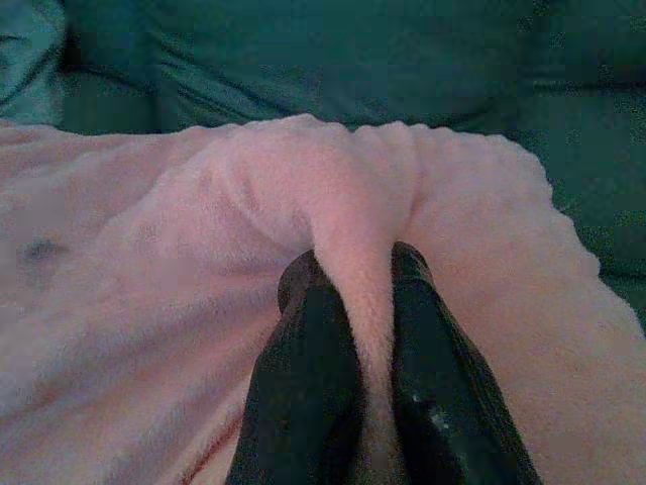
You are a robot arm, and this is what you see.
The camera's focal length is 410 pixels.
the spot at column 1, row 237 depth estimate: 11.9 cm
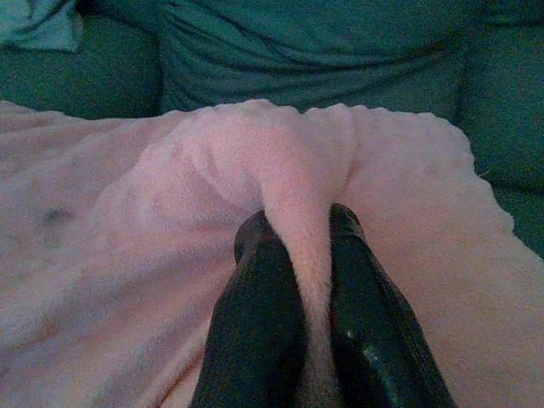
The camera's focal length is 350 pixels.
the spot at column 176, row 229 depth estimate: 10.8 cm
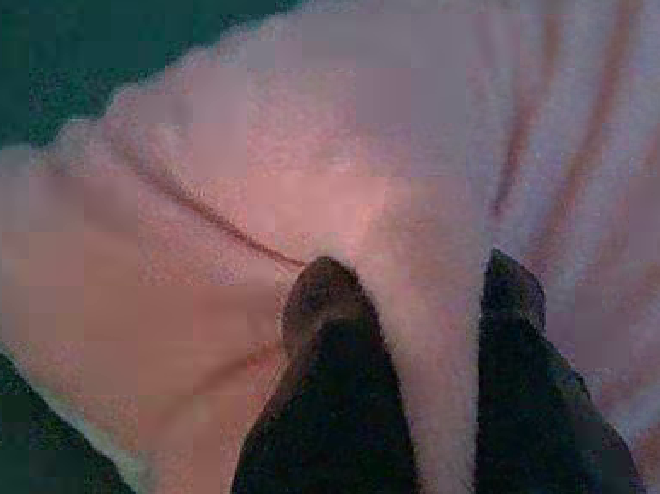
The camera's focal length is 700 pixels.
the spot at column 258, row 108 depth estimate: 12.3 cm
